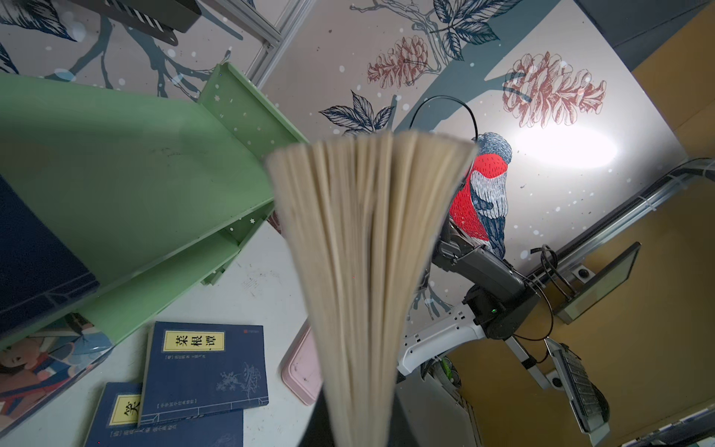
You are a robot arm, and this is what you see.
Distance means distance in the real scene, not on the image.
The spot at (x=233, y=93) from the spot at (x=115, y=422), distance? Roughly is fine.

17 inches

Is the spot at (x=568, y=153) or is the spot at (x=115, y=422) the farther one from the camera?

The spot at (x=568, y=153)

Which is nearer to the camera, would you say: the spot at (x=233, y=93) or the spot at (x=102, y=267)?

The spot at (x=102, y=267)

